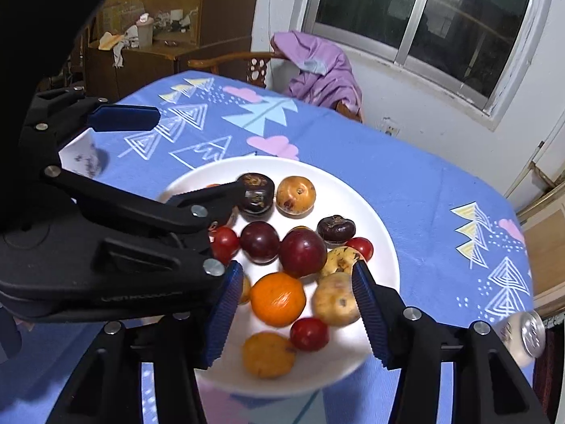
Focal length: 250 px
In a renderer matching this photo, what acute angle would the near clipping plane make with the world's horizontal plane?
38°

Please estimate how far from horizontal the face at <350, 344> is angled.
47°

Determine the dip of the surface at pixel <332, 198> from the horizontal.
40°

